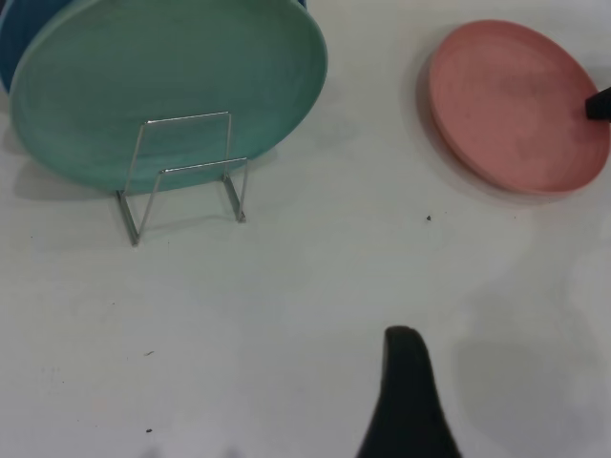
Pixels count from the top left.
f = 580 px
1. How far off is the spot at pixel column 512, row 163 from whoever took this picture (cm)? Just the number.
56.9
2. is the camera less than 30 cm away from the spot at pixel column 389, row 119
no
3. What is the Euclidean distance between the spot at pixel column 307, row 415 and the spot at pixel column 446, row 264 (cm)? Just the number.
18.0
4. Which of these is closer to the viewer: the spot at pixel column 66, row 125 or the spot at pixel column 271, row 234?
spot at pixel column 66, row 125
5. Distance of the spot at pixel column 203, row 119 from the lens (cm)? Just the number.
43.2
